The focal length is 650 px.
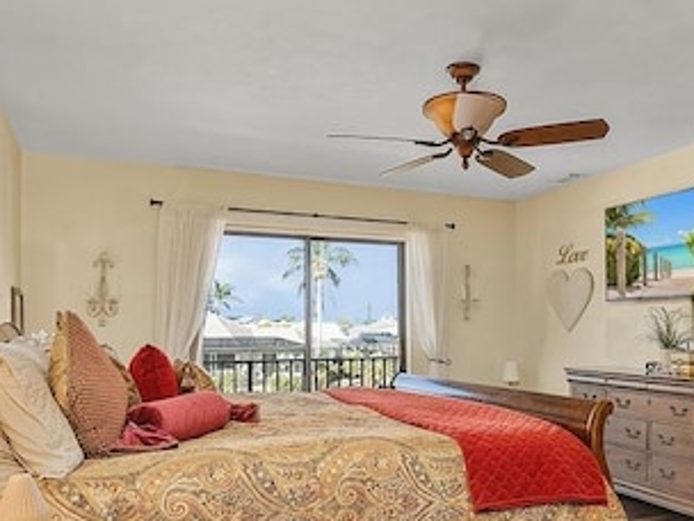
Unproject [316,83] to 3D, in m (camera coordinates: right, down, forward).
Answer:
(-0.14, -0.92, 3.67)

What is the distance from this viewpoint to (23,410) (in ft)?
6.12

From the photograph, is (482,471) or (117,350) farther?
(117,350)

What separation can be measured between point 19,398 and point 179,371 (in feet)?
6.16

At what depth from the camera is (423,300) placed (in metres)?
5.99

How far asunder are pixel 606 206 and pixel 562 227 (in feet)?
1.95

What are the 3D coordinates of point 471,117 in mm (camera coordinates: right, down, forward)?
(593, -648, 3101)

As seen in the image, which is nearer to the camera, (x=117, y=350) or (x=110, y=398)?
(x=110, y=398)

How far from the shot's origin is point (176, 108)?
163 inches

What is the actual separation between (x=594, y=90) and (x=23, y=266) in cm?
409

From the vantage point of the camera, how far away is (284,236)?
229 inches

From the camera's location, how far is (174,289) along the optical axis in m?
5.27

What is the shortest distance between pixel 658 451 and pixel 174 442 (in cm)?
327

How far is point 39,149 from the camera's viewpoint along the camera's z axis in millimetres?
5103

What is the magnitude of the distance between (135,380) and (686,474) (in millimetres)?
3288

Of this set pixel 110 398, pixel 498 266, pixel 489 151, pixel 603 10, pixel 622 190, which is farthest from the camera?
pixel 498 266

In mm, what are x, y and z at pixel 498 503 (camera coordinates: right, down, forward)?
(544, 873, 2180)

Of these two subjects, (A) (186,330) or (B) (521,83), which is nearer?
(B) (521,83)

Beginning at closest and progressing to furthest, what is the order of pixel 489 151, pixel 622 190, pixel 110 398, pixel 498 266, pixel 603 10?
pixel 110 398, pixel 603 10, pixel 489 151, pixel 622 190, pixel 498 266

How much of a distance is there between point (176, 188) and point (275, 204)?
782mm

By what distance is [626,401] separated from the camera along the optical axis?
4.32 metres

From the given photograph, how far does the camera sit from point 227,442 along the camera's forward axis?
225cm

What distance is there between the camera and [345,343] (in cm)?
597
